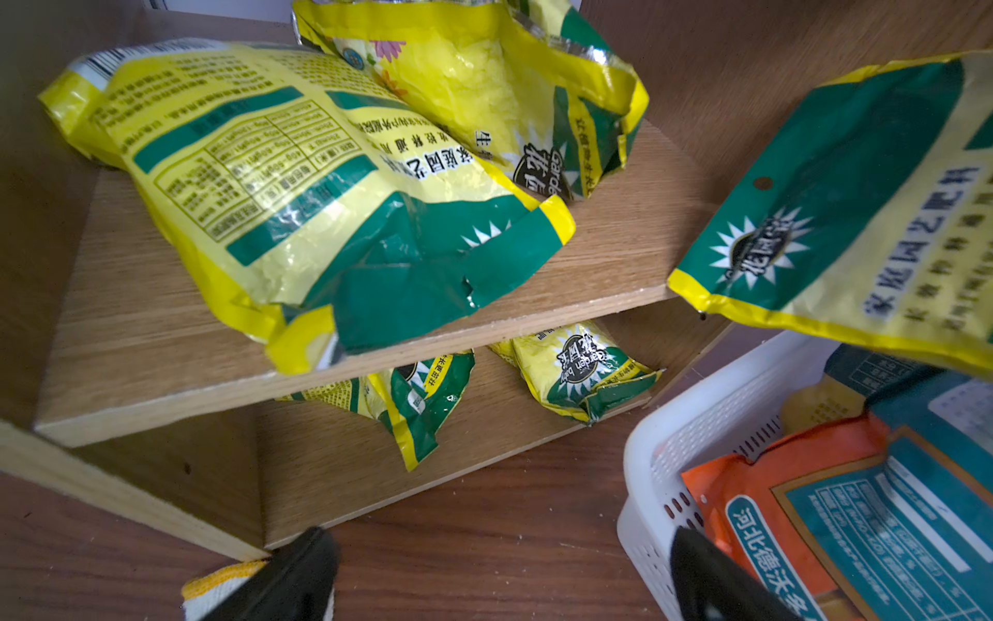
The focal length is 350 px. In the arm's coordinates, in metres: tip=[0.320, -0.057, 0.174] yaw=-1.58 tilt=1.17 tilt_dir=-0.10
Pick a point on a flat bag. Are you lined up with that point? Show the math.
Flat bag: at (302, 214)
Going straight down, the gripper lands at: (444, 592)
Gap right in the image ≈ -0.064 m
Gap up in the image ≈ 0.064 m
Image right, in the arm's axes = (cos(yaw), sin(yaw)) = (cos(-1.58), sin(-1.58)) = (-0.009, -1.000)
Image up, in the arm's axes = (-sin(yaw), cos(yaw)) = (1.000, -0.009)
Move = gap right × image right + gap up × image up = -0.064 × (-0.009, -1.000) + 0.064 × (1.000, -0.009) = (0.065, 0.063) m
Target = tip + move = (0.320, -0.057) + (0.065, 0.063) = (0.385, 0.006) m
Distance to move = √(0.065² + 0.063²) = 0.091 m
Lined up (within 0.02 m)? 0.091 ≥ 0.02, so no
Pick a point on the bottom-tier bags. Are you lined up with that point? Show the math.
Bottom-tier bags: at (581, 375)
Going straight down, the gripper lands at: (444, 592)
Gap right in the image ≈ 0.088 m
Gap up in the image ≈ 0.123 m
Image right, in the arm's axes = (cos(yaw), sin(yaw)) = (cos(-1.58), sin(-1.58)) = (-0.009, -1.000)
Image up, in the arm's axes = (-sin(yaw), cos(yaw)) = (1.000, -0.009)
Move = gap right × image right + gap up × image up = 0.088 × (-0.009, -1.000) + 0.123 × (1.000, -0.009) = (0.122, -0.089) m
Target = tip + move = (0.320, -0.057) + (0.122, -0.089) = (0.442, -0.146) m
Distance to move = √(0.122² + (-0.089)²) = 0.151 m
Lined up (within 0.02 m)? 0.151 ≥ 0.02, so no
